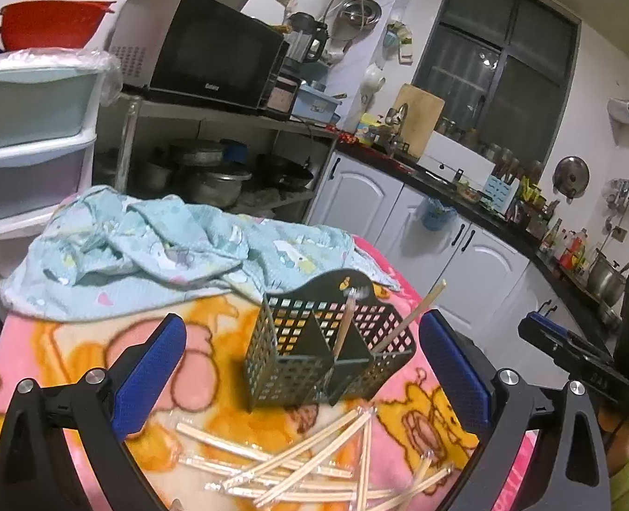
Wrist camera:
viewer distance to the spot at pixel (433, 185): 55.3 in
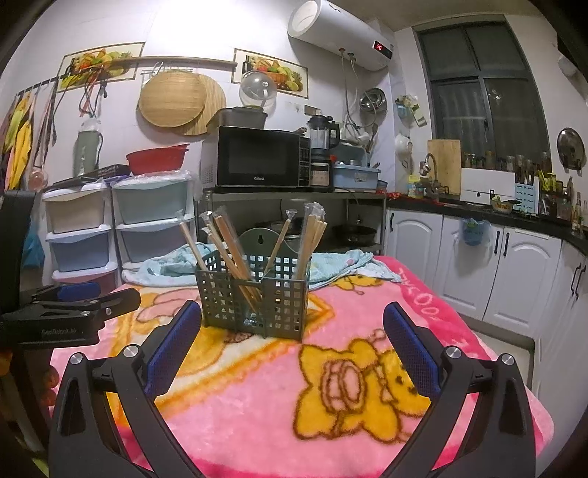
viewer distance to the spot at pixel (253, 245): 15.1 in
